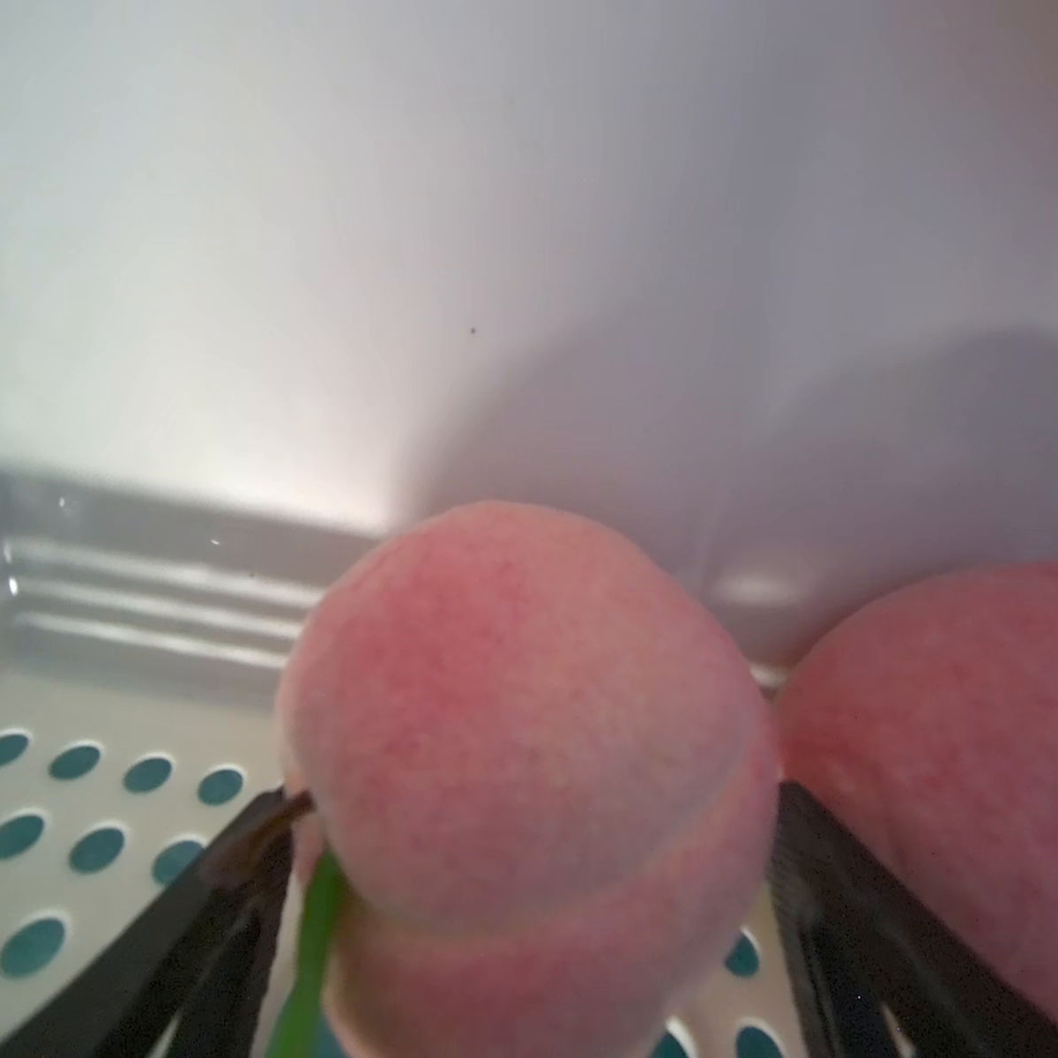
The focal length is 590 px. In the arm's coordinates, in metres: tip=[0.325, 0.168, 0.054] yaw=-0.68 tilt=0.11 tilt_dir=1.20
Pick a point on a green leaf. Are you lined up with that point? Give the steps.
Green leaf: at (316, 954)
Where the gripper would land: (519, 837)
Gap right in the image ≈ -0.027 m
Gap up in the image ≈ -0.003 m
Image right, in the arm's axes = (cos(yaw), sin(yaw)) = (cos(-0.68), sin(-0.68)) = (0.778, -0.629)
Image up, in the arm's axes = (-sin(yaw), cos(yaw)) = (0.629, 0.778)
Move = gap right × image right + gap up × image up = -0.027 × (0.778, -0.629) + (-0.003) × (0.629, 0.778) = (-0.023, 0.015) m
New position = tip + move = (0.325, 0.168) + (-0.023, 0.015) = (0.302, 0.183) m
Distance to move = √((-0.023)² + 0.015²) = 0.027 m
Lined up (within 0.02 m)? 0.027 ≥ 0.02, so no
